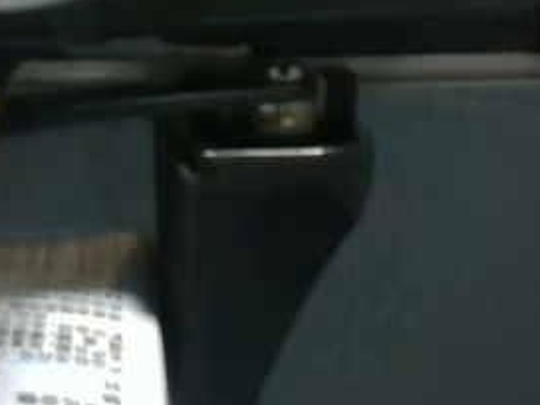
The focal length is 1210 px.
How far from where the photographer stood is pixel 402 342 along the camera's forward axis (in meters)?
0.470

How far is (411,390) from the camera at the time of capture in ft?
1.526

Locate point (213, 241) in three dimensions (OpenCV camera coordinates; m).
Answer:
(-0.006, 0.004, 0.123)

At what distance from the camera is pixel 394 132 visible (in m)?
0.482

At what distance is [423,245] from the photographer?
0.472 metres

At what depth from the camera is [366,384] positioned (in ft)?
1.524

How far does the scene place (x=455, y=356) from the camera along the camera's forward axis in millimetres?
470

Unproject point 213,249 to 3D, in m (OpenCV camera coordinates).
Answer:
(-0.006, 0.005, 0.124)

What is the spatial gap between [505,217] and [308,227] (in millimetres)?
362

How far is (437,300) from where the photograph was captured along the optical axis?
1.546ft

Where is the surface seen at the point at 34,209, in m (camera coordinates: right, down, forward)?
(-0.088, 0.003, 0.448)

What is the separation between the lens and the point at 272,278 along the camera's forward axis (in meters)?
0.127

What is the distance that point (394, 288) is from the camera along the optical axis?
0.471 m
